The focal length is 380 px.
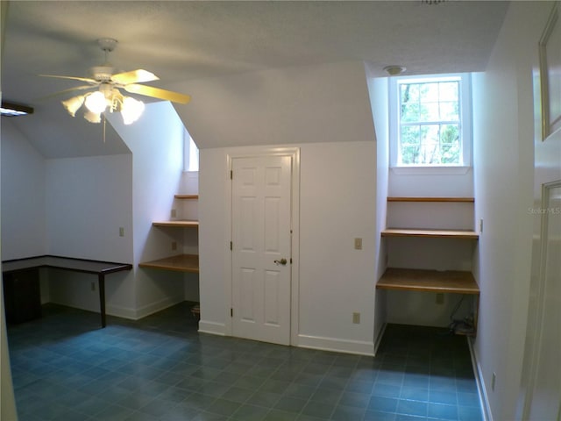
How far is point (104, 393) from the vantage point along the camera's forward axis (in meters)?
3.09

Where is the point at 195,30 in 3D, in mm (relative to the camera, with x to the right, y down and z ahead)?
(-538, -1146, 2410)

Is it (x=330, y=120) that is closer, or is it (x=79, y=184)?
(x=330, y=120)

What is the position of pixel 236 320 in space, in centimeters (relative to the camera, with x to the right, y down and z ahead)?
(-50, 125, 429)

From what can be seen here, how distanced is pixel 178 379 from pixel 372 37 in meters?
3.13

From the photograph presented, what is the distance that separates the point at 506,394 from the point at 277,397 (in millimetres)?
1647

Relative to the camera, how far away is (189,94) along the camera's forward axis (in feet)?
12.3

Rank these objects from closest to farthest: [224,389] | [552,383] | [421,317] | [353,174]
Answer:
[552,383]
[224,389]
[353,174]
[421,317]

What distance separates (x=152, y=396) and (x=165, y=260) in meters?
2.45

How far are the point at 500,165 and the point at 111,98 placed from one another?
8.55ft

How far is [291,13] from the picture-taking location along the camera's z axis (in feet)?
7.12

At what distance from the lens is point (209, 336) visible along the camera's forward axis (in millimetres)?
4328

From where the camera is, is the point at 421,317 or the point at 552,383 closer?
the point at 552,383

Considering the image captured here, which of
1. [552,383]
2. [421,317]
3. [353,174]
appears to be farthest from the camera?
[421,317]

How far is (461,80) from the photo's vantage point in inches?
178

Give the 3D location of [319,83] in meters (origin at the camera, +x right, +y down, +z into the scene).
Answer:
(0.34, -1.10, 3.28)

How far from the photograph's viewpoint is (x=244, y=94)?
359 centimetres

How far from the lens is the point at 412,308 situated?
15.4 ft

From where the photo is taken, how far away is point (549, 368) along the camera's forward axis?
3.11 feet

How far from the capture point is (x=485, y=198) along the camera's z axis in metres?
3.18

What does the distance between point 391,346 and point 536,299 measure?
3.19 m

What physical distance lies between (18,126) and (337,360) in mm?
5050
